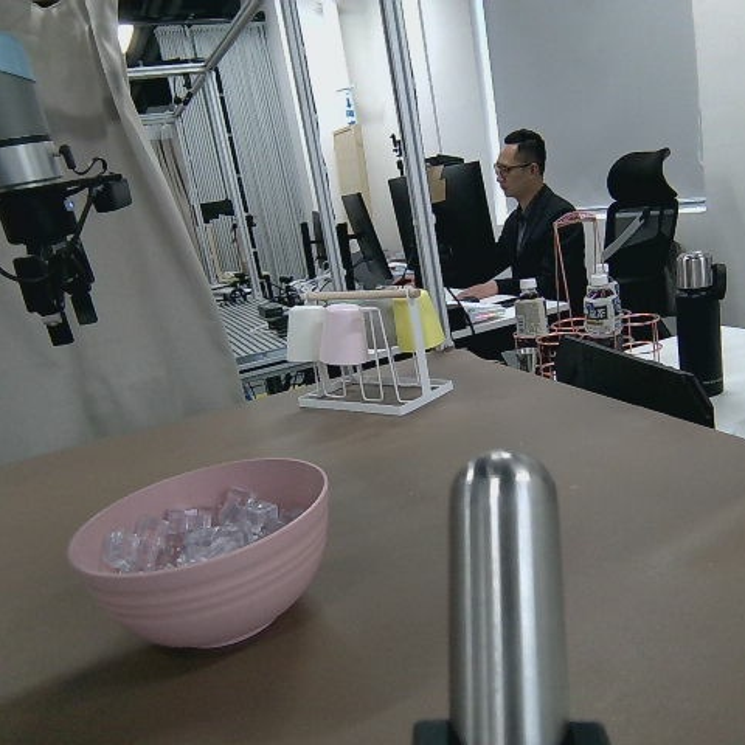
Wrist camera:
the cup at column 343, row 334 - width	2.6 inches
the cup at column 343, row 334 camera distance	42.8 inches
